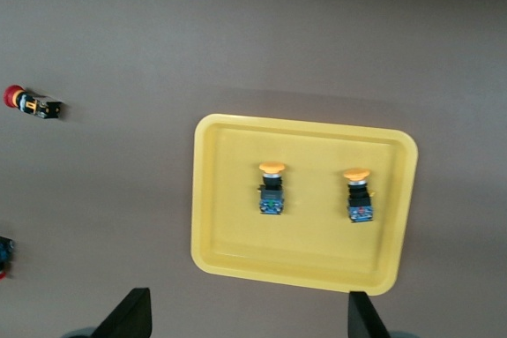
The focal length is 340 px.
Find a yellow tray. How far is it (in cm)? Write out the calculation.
Location: (309, 246)
Opposite edges: (193, 193), (407, 214)
Apparent size = √((407 - 193)² + (214 - 193)²) = 215 px
Real size ≈ 33.4 cm
Depth = focal length × real size / apparent size = 340 × 33.4 / 215 = 52.8 cm
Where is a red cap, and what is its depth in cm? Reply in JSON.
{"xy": [10, 92], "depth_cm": 55.3}
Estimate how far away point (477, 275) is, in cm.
54.5
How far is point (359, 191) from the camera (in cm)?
51.4
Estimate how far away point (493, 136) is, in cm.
50.0
